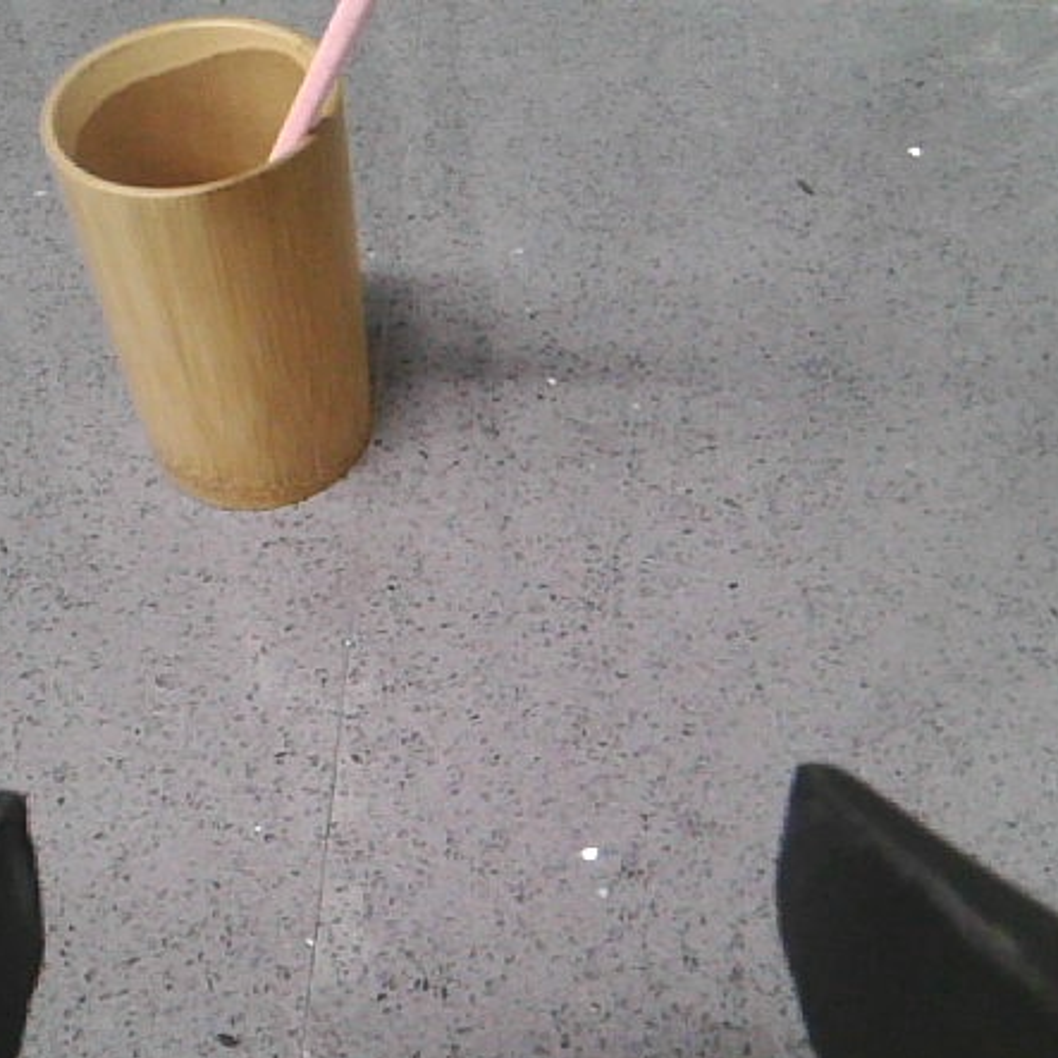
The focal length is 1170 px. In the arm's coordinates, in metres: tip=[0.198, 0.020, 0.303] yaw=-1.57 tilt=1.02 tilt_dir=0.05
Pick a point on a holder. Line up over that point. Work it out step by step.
Holder: pixel (218, 263)
Where the gripper would land: below the picture
Gap right in the picture ~ -0.059 m
Gap up in the picture ~ 0.203 m
Picture right, in the arm's axes = (cos(yaw), sin(yaw)) = (cos(-1.57), sin(-1.57)) = (0.001, -1.000)
Picture up, in the arm's axes = (-sin(yaw), cos(yaw)) = (1.000, 0.001)
Move = gap right * picture right + gap up * picture up = -0.059 * (0.001, -1.000) + 0.203 * (1.000, 0.001) = (0.203, 0.059) m
Target = tip + move = (0.198, 0.020) + (0.203, 0.059) = (0.401, 0.079) m
Distance to move = sqrt(0.203**2 + 0.059**2) = 0.211 m
Lined up already (within 0.02 m)? 0.211 >= 0.02, so no
